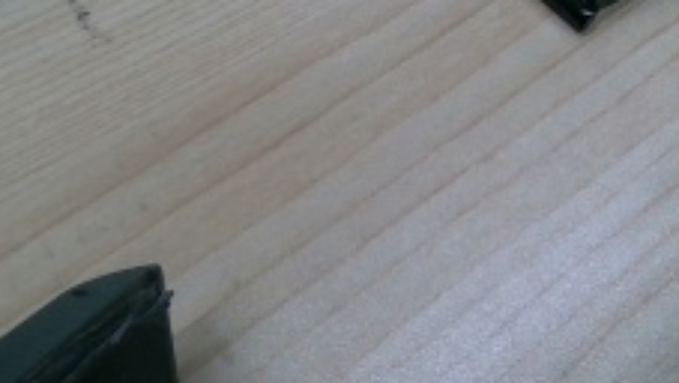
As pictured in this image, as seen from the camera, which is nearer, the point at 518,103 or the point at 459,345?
the point at 459,345

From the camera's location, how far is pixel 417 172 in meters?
0.117

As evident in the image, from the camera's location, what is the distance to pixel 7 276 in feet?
0.381

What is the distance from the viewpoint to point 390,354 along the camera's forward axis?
10.1 centimetres

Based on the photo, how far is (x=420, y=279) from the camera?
0.107 metres

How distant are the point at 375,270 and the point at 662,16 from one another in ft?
0.264

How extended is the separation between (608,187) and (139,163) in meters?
0.085

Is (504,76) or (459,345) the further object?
(504,76)

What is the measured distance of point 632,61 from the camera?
0.124 meters

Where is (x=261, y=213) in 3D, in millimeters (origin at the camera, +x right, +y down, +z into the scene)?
(-13, 4, 117)

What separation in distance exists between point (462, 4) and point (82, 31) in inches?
3.07

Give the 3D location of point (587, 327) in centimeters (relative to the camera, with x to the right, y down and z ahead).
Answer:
(4.0, 2.2, 9.9)

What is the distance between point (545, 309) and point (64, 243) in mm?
83

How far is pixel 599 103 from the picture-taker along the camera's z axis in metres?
0.120

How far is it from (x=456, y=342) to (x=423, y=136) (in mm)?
40

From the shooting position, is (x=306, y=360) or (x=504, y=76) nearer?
(x=306, y=360)

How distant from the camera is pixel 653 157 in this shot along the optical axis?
11.3cm

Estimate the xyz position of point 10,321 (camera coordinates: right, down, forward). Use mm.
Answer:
(-53, 22, 112)

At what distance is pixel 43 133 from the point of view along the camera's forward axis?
131 millimetres

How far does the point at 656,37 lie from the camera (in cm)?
12.7

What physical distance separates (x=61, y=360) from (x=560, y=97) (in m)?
0.095
